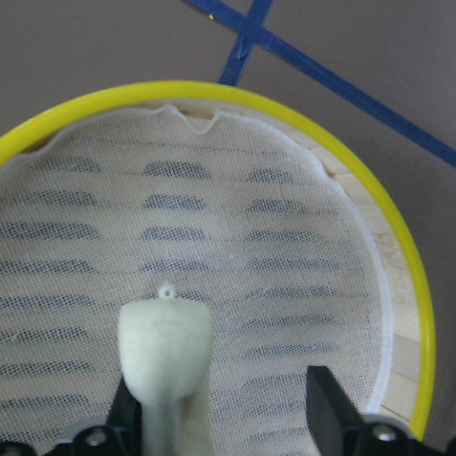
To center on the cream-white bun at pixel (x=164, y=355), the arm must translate left.
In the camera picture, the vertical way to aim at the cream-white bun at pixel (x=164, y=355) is up.
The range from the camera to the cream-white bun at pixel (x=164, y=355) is 0.139 m.
